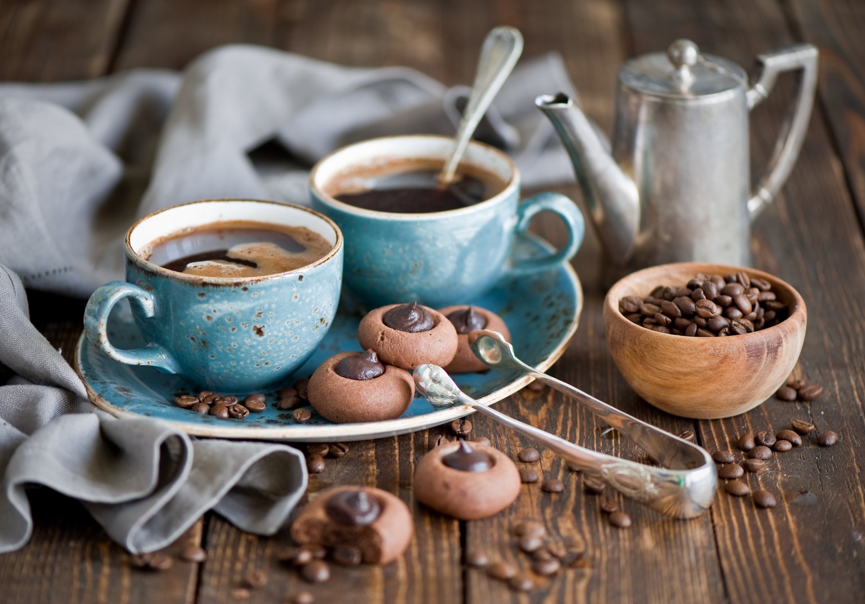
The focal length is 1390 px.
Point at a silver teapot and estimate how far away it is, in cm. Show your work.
Location: (683, 154)
Opposite edges: (595, 221), (816, 50)
Span in pixels = √((816 − 595)² + (221 − 50)²) = 279 px
Real span ≈ 12.6 cm
Distance = focal length × real span ÷ span in pixels = 1390 × 12.6 ÷ 279 = 62.8 cm
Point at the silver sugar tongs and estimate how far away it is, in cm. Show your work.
Location: (619, 473)
Opposite edges: (420, 366), (713, 496)
Span in pixels = √((713 − 420)² + (496 − 366)²) = 321 px
Real span ≈ 11.6 cm
Distance = focal length × real span ÷ span in pixels = 1390 × 11.6 ÷ 321 = 50.2 cm
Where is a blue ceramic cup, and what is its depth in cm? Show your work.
Location: (432, 236)
Opposite edges: (312, 205), (580, 244)
Span in pixels = √((580 − 312)² + (244 − 205)²) = 271 px
Real span ≈ 11.8 cm
Distance = focal length × real span ÷ span in pixels = 1390 × 11.8 ÷ 271 = 60.5 cm
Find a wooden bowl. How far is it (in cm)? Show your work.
Location: (703, 357)
Opposite edges: (607, 336), (794, 363)
Span in pixels = √((794 − 607)² + (363 − 336)²) = 189 px
Real span ≈ 7.3 cm
Distance = focal length × real span ÷ span in pixels = 1390 × 7.3 ÷ 189 = 53.7 cm
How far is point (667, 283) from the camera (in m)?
0.589
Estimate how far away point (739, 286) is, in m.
0.559
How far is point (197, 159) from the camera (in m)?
0.697
